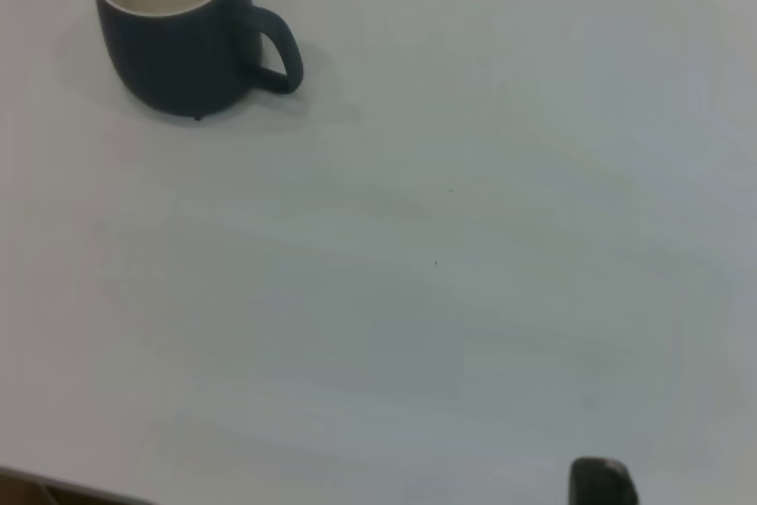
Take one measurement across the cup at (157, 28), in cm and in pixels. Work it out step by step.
Real size ≈ 9.0 cm
Endpoints: (106, 43), (251, 1)
Size in pixels = √((251 − 106)² + (43 − 1)²) = 151 px
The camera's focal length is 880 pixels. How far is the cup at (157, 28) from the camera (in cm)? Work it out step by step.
Distance = focal length × real size / size in pixels = 880 × 9.0 / 151 = 52.5 cm
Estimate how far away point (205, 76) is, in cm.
54.3
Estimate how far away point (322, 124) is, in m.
0.580
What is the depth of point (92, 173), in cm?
55.6
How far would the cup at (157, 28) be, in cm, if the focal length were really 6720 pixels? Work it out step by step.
Distance = focal length × real size / size in pixels = 6720 × 9.0 / 151 = 400.5 cm
